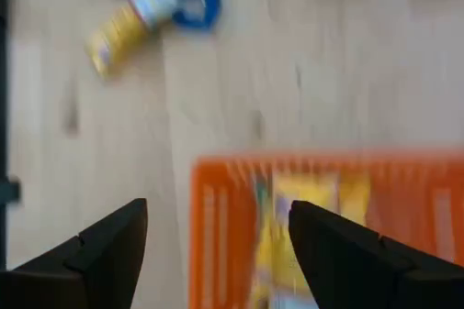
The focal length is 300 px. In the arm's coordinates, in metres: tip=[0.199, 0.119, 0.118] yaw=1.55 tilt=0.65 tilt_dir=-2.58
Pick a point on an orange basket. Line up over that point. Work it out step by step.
Orange basket: at (424, 209)
Going straight down, the gripper lands at: (255, 210)
Gap right in the image ≈ 0.097 m
Gap up in the image ≈ 0.000 m
Image right, in the arm's axes = (cos(yaw), sin(yaw)) = (cos(1.55), sin(1.55)) = (0.021, 1.000)
Image up, in the arm's axes = (-sin(yaw), cos(yaw)) = (-1.000, 0.021)
Move = gap right × image right + gap up × image up = 0.097 × (0.021, 1.000) + 0.000 × (-1.000, 0.021) = (0.002, 0.097) m
Target = tip + move = (0.199, 0.119) + (0.002, 0.097) = (0.201, 0.216) m
Length of the move = √(0.002² + 0.097²) = 0.097 m
Already lined up (within 0.02 m)? 0.097 ≥ 0.02, so no
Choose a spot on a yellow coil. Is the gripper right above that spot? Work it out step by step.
Yellow coil: at (124, 32)
Going straight down, the gripper lands at: (255, 210)
Gap right in the image ≈ -0.110 m
Gap up in the image ≈ 0.153 m
Image right, in the arm's axes = (cos(yaw), sin(yaw)) = (cos(1.55), sin(1.55)) = (0.021, 1.000)
Image up, in the arm's axes = (-sin(yaw), cos(yaw)) = (-1.000, 0.021)
Move = gap right × image right + gap up × image up = -0.110 × (0.021, 1.000) + 0.153 × (-1.000, 0.021) = (-0.155, -0.107) m
Target = tip + move = (0.199, 0.119) + (-0.155, -0.107) = (0.044, 0.012) m
Length of the move = √((-0.155)² + (-0.107)²) = 0.188 m
Lined up (within 0.02 m)? 0.188 ≥ 0.02, so no
